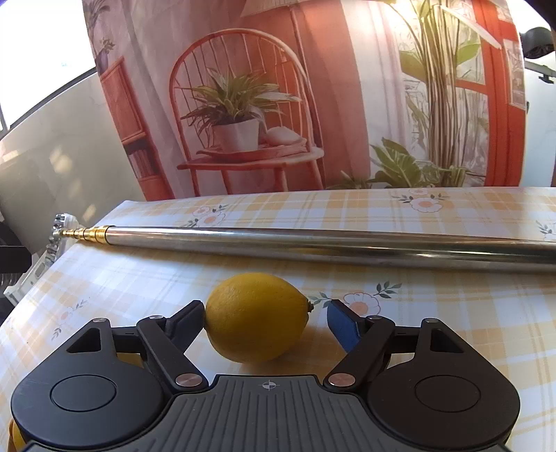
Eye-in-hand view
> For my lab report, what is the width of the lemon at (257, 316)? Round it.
6 cm
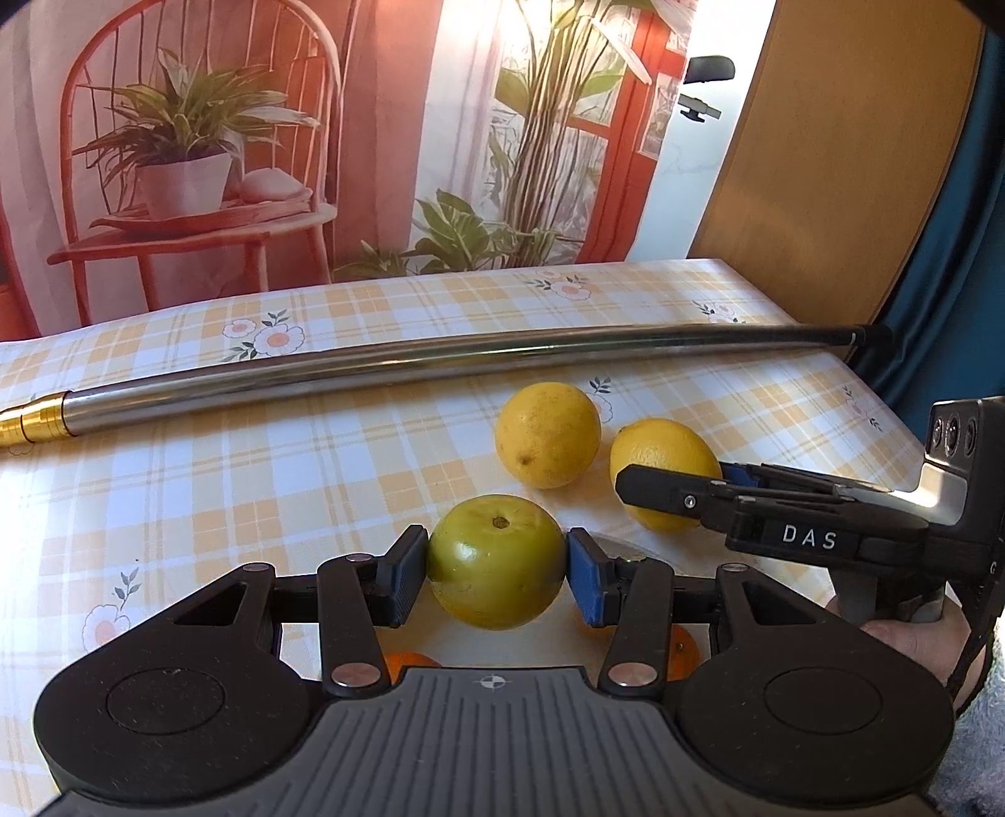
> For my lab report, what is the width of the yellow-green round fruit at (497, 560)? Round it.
4 cm
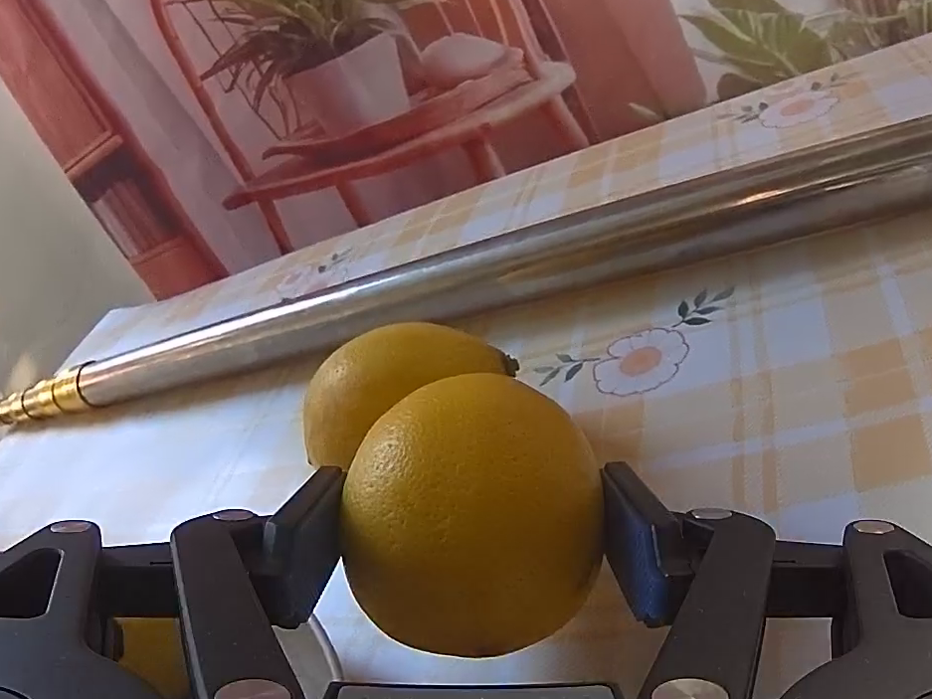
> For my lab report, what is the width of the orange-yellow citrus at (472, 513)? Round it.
4 cm
